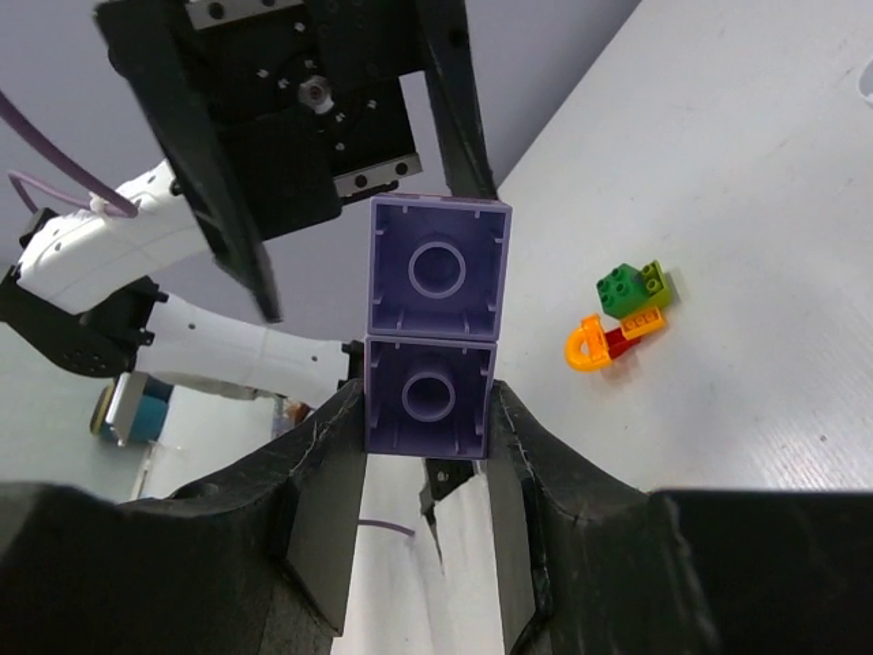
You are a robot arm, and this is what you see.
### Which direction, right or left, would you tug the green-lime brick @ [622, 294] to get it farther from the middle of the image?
right

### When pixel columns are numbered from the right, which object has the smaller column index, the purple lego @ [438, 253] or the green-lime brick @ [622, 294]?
the green-lime brick

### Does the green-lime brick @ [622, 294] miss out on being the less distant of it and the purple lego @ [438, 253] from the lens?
yes

